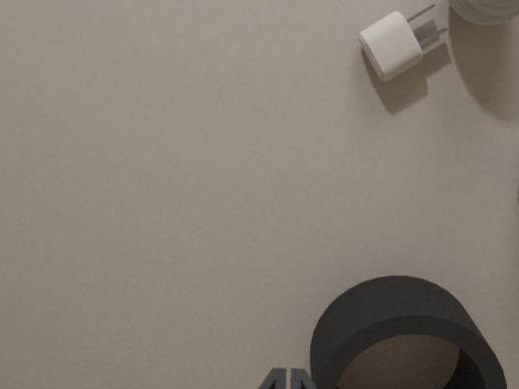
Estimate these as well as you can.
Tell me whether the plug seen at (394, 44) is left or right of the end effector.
right
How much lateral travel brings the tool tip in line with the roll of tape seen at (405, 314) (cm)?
Roughly 5 cm right for the roll of tape seen at (405, 314).
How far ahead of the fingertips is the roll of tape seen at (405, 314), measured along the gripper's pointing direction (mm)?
136 mm ahead.
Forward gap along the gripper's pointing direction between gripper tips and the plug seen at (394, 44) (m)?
0.17 m ahead.
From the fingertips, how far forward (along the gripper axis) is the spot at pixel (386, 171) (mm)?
Estimated 183 mm.
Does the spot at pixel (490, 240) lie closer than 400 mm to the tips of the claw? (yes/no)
Yes.
